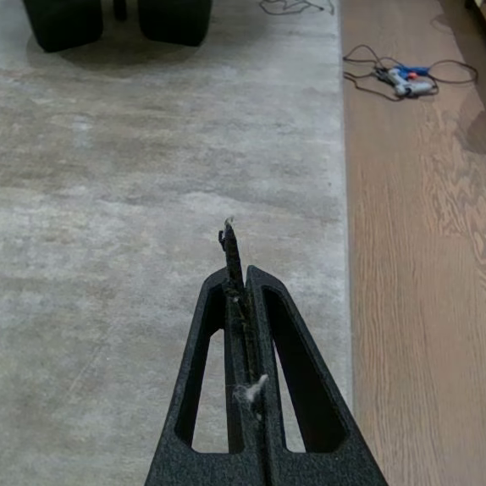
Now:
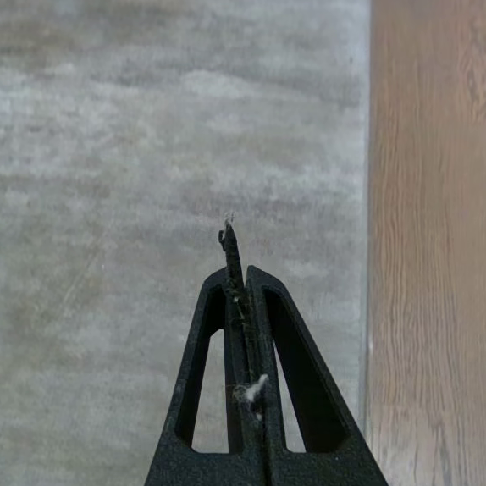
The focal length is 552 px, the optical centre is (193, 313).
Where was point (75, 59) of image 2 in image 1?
[88, 183]
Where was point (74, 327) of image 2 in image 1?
[78, 413]
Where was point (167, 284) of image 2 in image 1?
[166, 374]
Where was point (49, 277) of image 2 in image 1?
[57, 367]
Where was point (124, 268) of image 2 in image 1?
[127, 360]
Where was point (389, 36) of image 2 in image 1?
[362, 166]
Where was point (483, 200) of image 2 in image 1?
[454, 301]
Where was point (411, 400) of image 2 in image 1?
[400, 482]
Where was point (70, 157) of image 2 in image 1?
[81, 263]
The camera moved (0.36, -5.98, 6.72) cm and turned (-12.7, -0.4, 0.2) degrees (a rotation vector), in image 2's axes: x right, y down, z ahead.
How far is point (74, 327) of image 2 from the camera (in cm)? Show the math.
Same point in image 1: (78, 413)
Lens distortion: small
Without the rotation = (78, 413) rotated by (12.7, 0.4, -0.2) degrees = (84, 290)
Shift in y = 290 − 327 = -37 px
Pixels from centre = 290 − 313 = -23 px
Depth = (focal length × move down − pixels from centre × move ahead) ÷ shift = (552 × (-5.98) − (-23) × 6.72) ÷ (-37) = (-3300.96 − (-154.56)) ÷ (-37) = -3146.4 ÷ (-37) = 85.0 cm
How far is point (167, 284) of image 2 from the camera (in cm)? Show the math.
Same point in image 1: (166, 374)
Lens distortion: small
Without the rotation = (166, 374) rotated by (12.7, 0.4, -0.2) degrees = (170, 251)
Shift in y = 251 − 284 = -33 px
Pixels from centre = 251 − 313 = -62 px
Depth = (focal length × move down − pixels from centre × move ahead) ÷ shift = (552 × (-5.98) − (-62) × 6.72) ÷ (-33) = (-3300.96 − (-416.64)) ÷ (-33) = -2884.32 ÷ (-33) = 87.4 cm
